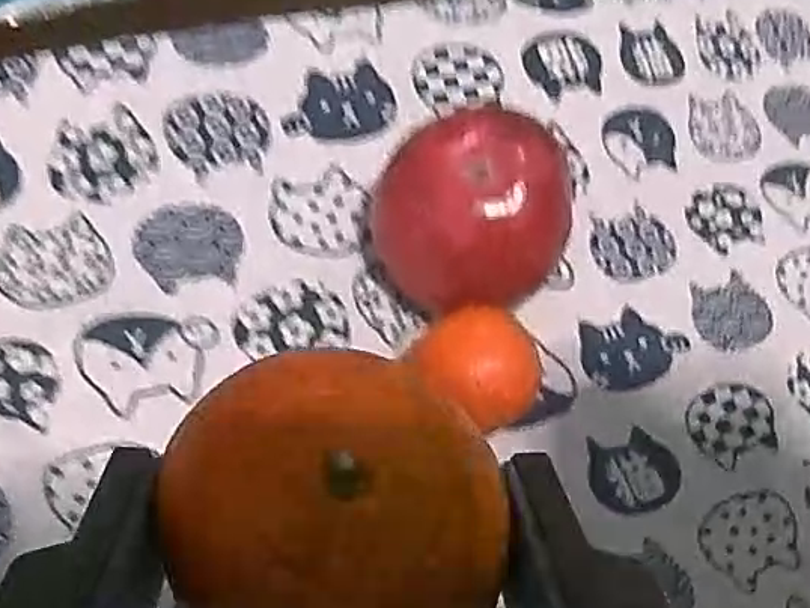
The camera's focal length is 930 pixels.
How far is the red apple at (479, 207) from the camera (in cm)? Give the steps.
True span ~ 6.9 cm
Endpoints: (370, 217), (571, 200)
Span in pixels = sqrt((571 - 370)**2 + (217 - 200)**2) = 202 px
Depth = focal length * true span / span in pixels = 930 * 6.9 / 202 = 31.8 cm
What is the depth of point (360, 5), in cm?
58.3
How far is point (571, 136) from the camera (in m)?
0.39
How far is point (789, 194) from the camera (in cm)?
39.4
